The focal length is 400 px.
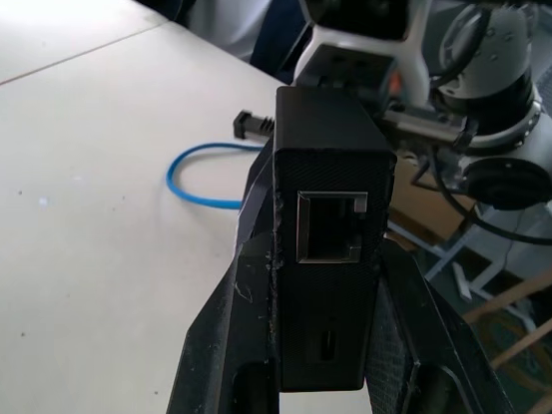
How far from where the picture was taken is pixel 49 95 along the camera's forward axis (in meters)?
0.346

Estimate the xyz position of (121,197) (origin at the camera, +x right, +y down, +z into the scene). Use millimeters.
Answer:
(-115, -7, 293)

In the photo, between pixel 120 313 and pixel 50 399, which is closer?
pixel 50 399

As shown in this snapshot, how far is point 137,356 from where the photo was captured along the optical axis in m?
0.211

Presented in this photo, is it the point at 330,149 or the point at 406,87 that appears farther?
the point at 406,87

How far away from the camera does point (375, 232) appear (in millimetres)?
75

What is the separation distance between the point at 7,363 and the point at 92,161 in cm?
16.9

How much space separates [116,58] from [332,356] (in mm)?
473

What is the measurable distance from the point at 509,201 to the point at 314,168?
29.2 cm

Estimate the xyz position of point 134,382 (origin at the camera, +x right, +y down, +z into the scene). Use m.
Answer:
(-0.073, 0.090, 0.200)

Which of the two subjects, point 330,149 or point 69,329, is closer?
point 330,149

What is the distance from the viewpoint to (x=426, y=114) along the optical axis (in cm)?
14.1

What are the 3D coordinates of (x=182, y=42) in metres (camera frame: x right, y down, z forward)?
(-0.144, -0.254, 0.607)

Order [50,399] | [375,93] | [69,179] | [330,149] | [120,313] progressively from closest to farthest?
[330,149], [375,93], [50,399], [120,313], [69,179]

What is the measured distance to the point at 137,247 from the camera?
0.870 feet

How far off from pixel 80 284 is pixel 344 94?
194 mm

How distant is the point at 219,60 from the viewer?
24.62 inches

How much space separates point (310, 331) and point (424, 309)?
0.024 metres

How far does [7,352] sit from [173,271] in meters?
0.103

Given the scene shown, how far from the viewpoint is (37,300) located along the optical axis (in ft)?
0.683

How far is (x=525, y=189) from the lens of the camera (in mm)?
295

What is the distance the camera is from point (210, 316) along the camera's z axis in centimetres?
7.0

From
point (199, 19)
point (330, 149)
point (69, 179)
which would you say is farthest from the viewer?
point (199, 19)
